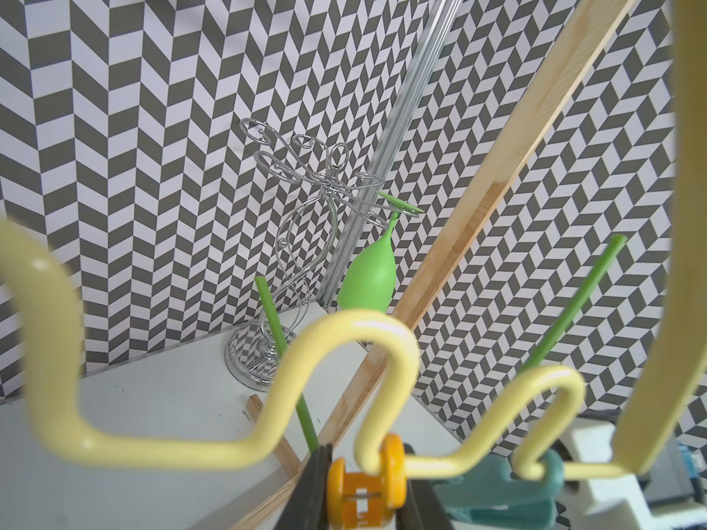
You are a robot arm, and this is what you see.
what's the side-to-side gap from the fingers to the small orange clothespin seen at column 382, row 490 0.9 cm to the right
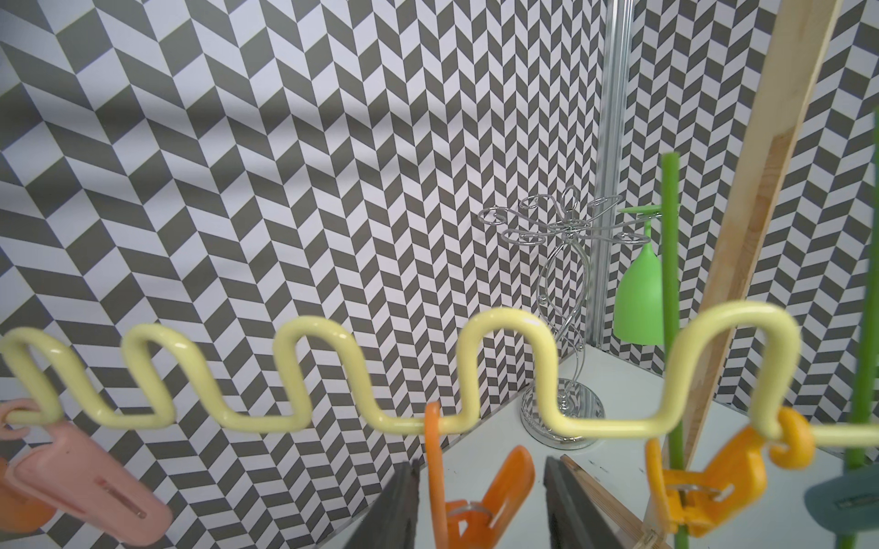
what's the side-to-side gap from the fingers to the small orange clothespin seen at column 486, row 515 0.7 cm to the right
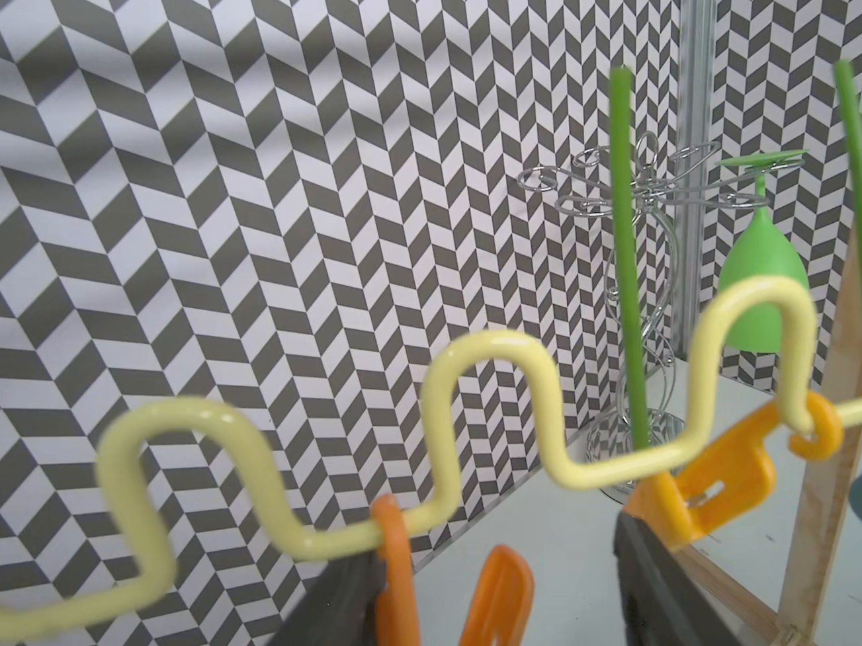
what's the side-to-side gap from the fingers to the orange clothespin seen at column 397, row 603 1.5 cm to the left
